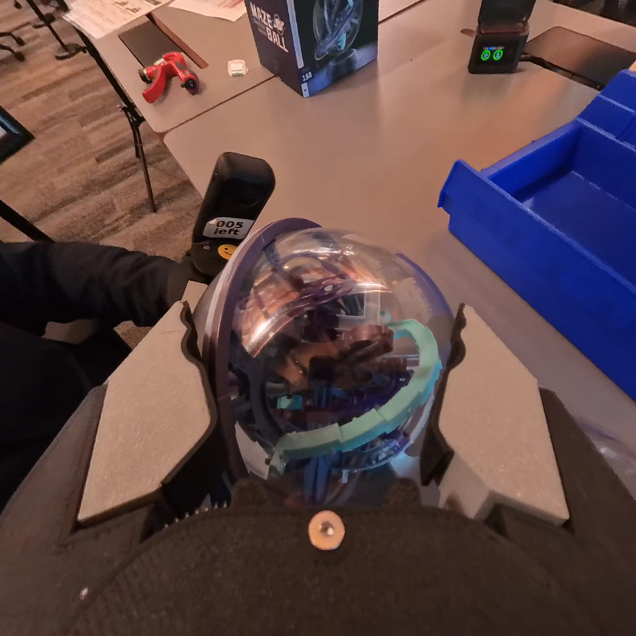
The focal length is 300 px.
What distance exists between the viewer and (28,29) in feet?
10.79

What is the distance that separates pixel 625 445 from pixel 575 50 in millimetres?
632

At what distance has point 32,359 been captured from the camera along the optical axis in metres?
0.31

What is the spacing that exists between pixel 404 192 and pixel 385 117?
0.17 m

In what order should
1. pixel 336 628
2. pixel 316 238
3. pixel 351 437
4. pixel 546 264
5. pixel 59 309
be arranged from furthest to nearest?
pixel 59 309
pixel 546 264
pixel 316 238
pixel 351 437
pixel 336 628

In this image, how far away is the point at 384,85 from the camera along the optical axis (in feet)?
1.77

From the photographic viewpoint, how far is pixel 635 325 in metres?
0.22

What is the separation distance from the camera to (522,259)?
0.945 ft

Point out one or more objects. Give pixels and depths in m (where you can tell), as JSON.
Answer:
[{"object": "black sleeve", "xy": [64, 276], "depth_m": 0.366}, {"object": "ball", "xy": [327, 354], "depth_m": 0.127}, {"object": "blue bin", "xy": [586, 237]}, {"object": "dark box", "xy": [316, 25], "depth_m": 0.485}, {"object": "grey table", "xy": [354, 141], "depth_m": 0.485}]

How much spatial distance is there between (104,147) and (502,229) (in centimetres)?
256.2

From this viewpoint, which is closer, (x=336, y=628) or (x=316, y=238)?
(x=336, y=628)

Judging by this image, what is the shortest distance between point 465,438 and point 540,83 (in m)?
0.66

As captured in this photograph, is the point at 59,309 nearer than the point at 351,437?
No

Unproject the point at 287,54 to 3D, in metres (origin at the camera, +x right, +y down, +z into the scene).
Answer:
(-0.051, -0.447, 0.520)

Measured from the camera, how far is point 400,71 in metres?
0.55

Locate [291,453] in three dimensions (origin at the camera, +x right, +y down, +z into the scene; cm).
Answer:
(-1.0, 5.4, 11.8)

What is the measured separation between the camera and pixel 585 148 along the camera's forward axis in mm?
362

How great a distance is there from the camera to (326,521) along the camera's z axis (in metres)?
0.05
